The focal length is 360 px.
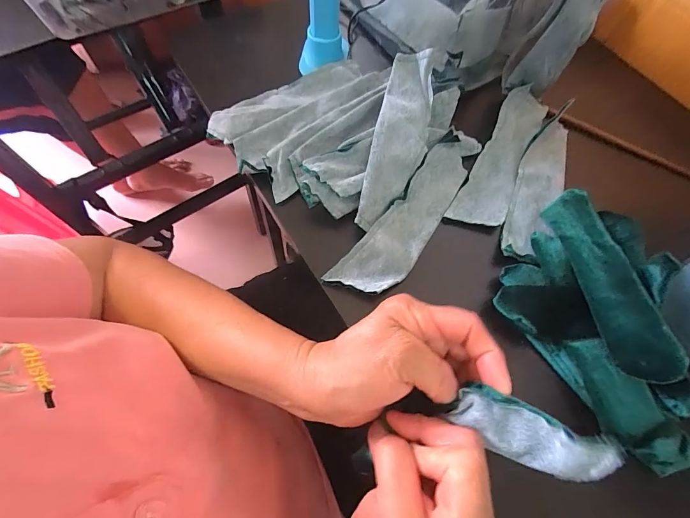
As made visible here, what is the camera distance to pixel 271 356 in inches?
9.50

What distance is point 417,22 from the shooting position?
1.293 feet

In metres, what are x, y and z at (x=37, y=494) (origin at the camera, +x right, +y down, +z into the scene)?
(-0.126, 0.096, 0.147)

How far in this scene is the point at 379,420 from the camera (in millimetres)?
244

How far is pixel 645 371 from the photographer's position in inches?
10.32

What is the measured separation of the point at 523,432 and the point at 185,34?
23.97 inches

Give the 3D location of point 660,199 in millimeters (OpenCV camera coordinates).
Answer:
(336, -63, 381)

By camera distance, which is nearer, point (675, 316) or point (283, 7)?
point (675, 316)

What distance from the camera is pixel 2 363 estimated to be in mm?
163

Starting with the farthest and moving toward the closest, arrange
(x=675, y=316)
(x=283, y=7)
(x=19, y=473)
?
(x=283, y=7), (x=675, y=316), (x=19, y=473)

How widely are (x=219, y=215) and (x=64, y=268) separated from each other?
918 mm

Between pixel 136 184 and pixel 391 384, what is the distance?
1.075 metres

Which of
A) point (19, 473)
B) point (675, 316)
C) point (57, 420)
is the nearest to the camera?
point (19, 473)

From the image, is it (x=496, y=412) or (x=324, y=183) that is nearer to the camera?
(x=496, y=412)

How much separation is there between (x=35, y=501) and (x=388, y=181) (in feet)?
0.991

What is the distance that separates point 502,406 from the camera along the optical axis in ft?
0.709

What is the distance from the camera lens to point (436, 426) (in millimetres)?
226

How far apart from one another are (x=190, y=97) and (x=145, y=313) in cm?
125.6

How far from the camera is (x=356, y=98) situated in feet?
1.230

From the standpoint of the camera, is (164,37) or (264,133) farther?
(164,37)

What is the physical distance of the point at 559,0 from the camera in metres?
0.310

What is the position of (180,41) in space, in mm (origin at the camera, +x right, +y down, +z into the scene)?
(-236, -313, 516)

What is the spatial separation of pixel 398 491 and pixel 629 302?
23.1 centimetres
